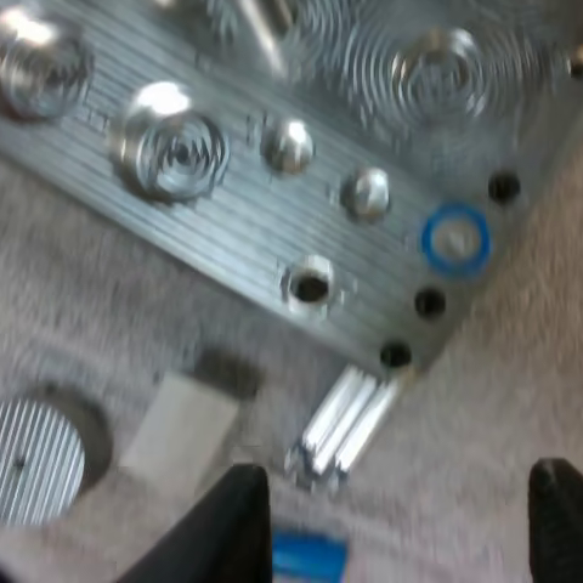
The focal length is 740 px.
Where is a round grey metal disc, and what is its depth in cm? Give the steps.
Pixel: (22, 450)
Opposite edges: (23, 398), (23, 525)
Apparent span = 525 − 398 = 127 px
True span ≈ 4.9 cm
Distance from the camera = focal length × true span / apparent span = 740 × 4.9 / 127 = 28.6 cm
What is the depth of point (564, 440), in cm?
30.6
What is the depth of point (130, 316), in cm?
30.8
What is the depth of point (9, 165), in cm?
30.6
